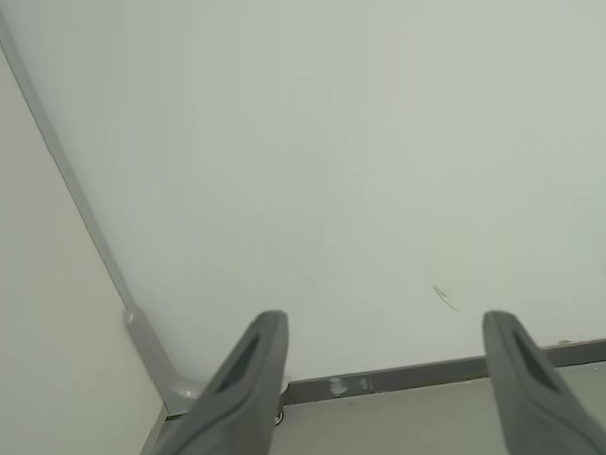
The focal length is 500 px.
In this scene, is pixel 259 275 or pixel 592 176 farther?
pixel 259 275

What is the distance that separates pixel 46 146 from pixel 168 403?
1.499 ft

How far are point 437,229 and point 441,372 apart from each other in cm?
28.6

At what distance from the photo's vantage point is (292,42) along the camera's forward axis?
0.700 metres

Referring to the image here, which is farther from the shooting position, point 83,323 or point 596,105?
point 83,323

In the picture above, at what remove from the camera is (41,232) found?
2.403 ft

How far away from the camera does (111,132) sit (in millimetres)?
792

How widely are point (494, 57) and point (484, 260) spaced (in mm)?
305

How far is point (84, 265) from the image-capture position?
80.3 centimetres

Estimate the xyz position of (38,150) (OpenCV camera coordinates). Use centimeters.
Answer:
(-36.3, -10.4, 77.2)

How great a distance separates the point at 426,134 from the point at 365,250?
206 mm

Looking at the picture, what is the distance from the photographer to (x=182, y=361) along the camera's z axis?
935 millimetres

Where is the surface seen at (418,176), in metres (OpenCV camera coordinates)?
(0.174, -0.077, 0.734)

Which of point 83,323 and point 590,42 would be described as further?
point 83,323

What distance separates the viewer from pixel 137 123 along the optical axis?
2.563 feet

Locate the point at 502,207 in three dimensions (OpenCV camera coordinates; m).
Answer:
(0.307, -0.033, 0.728)

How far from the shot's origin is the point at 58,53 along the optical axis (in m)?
0.762

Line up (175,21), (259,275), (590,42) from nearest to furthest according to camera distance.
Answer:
(590,42) → (175,21) → (259,275)

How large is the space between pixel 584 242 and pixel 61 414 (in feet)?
2.606

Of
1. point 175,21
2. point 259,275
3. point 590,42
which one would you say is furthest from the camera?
point 259,275

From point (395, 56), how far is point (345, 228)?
10.26 inches

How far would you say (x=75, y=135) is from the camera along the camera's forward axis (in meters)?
0.803

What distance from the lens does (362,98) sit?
0.708m
